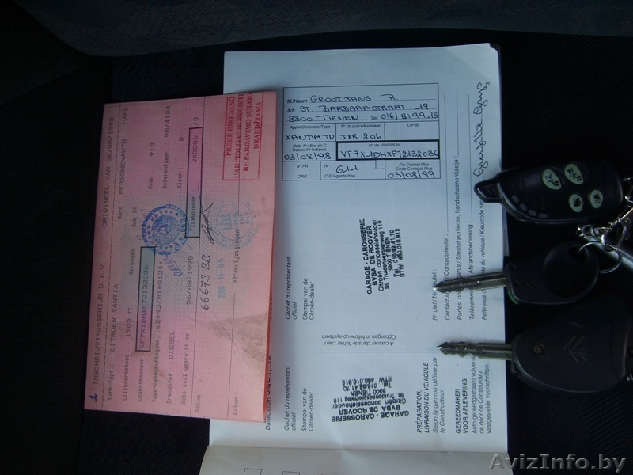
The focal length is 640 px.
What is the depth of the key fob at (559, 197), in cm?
31.6
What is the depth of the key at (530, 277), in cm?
31.6
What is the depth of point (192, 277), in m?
0.328
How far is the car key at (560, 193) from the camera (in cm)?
31.6
